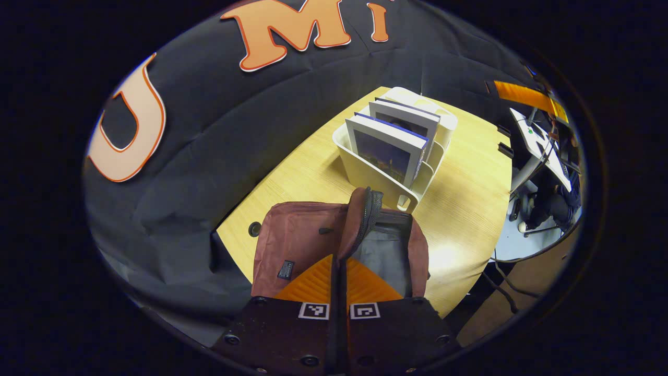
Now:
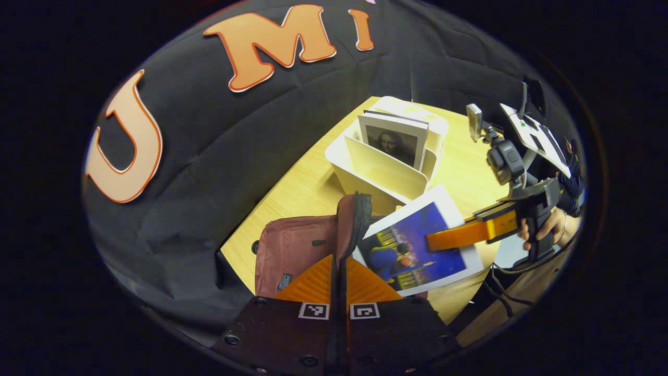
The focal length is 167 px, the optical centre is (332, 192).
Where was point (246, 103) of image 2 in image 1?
[255, 83]
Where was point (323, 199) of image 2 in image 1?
[325, 183]
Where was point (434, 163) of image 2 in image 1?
[441, 157]
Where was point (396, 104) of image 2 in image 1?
[407, 95]
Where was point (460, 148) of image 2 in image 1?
[467, 146]
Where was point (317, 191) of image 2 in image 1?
[319, 174]
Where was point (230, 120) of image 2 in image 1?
[237, 98]
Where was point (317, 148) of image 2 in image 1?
[322, 132]
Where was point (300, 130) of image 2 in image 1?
[307, 113]
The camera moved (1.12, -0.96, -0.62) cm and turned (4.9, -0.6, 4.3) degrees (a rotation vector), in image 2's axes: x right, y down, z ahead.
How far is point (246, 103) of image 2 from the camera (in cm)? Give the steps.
Same point in image 1: (255, 83)
Lens distortion: too large to triangulate
Depth by eye ≈ 31.7 cm
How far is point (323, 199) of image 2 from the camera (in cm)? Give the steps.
Same point in image 1: (325, 183)
Lens distortion: small
Corrected for the turn = (325, 183) rotated by (-4.9, 0.6, -4.3) degrees = (327, 198)
Shift in x = 327 - 323 = 4 px, too small to triangulate
Depth by eye ≈ 53.3 cm
